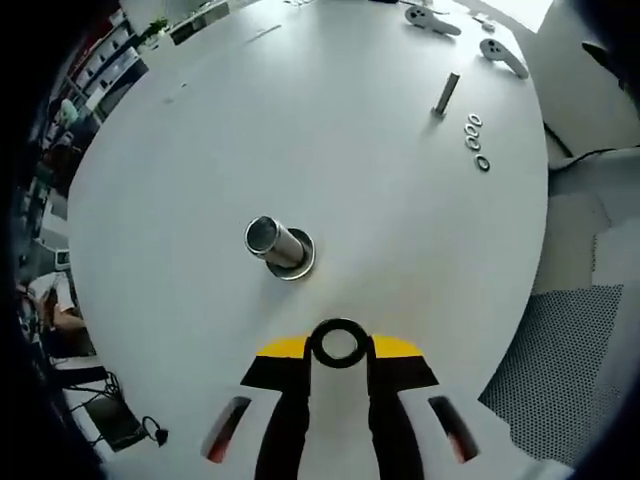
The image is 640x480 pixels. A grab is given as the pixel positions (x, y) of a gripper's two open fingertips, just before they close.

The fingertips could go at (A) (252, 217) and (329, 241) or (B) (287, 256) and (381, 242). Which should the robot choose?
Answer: A

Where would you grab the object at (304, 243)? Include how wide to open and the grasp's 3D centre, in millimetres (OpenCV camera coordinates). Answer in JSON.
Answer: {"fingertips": [[242, 231], [324, 269]], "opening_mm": 57, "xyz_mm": [-33, 4, 120]}

